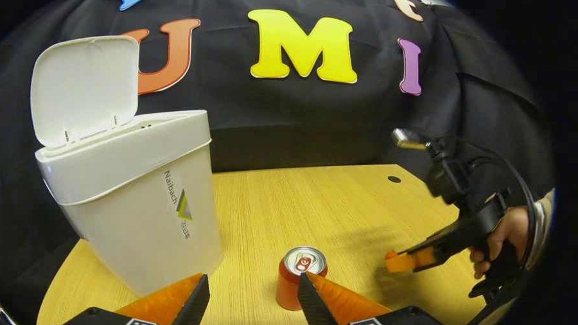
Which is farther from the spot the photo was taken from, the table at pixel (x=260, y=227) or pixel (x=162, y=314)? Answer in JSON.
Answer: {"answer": "table at pixel (x=260, y=227)"}
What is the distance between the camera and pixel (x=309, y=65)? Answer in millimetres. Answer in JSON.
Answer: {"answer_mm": 566}
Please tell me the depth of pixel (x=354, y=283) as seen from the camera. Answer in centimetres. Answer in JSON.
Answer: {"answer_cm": 27.1}
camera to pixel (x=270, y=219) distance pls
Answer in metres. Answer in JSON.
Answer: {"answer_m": 0.435}
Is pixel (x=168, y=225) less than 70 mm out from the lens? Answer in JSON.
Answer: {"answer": false}
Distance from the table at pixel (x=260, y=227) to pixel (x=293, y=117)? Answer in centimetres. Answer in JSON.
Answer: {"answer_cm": 37.6}
